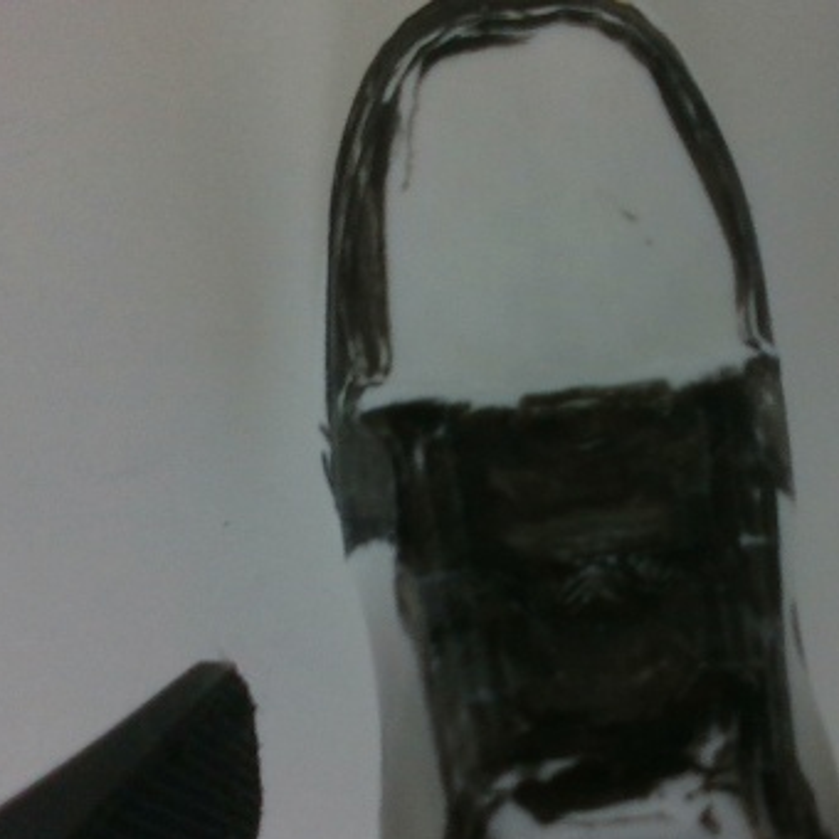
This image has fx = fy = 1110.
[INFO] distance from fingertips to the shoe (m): 0.03
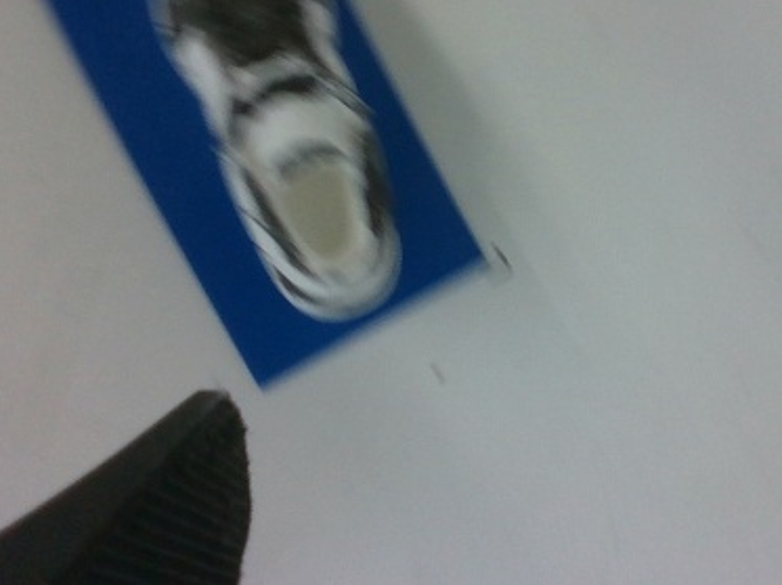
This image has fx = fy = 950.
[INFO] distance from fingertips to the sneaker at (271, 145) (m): 0.20
